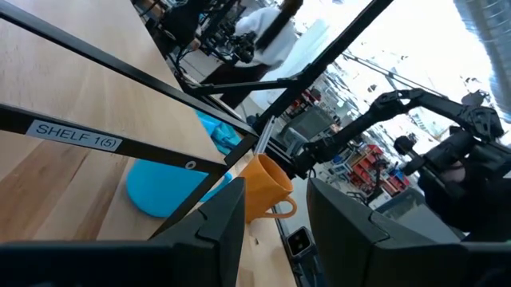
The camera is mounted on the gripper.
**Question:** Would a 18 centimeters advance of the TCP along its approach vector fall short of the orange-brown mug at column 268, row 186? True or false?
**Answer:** true

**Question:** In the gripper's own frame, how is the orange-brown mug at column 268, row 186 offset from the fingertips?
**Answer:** right: 0.8 centimeters, down: 15.1 centimeters and forward: 27.9 centimeters

